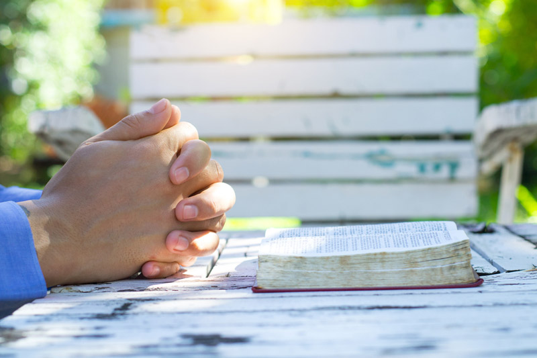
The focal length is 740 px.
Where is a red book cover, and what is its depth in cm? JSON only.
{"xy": [372, 288], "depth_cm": 53.1}
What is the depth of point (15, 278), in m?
0.526
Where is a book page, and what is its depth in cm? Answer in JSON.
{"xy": [356, 242], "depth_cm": 55.2}
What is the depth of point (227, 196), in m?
0.597
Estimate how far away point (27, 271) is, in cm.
53.0
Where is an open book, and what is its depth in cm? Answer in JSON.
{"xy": [366, 258], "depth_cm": 53.4}
